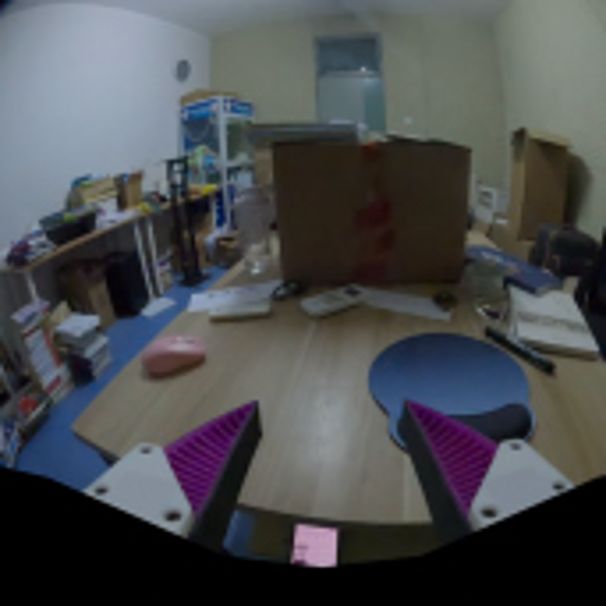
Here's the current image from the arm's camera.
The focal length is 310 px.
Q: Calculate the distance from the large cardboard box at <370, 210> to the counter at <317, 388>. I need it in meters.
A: 0.381
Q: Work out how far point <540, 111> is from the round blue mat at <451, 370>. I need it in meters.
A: 3.067
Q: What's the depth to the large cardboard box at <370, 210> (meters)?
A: 0.600
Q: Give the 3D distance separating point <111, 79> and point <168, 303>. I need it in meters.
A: 2.301
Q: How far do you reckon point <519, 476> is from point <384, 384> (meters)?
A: 0.319
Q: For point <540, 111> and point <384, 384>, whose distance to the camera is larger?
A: point <540, 111>
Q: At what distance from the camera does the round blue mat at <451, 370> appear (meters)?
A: 0.386
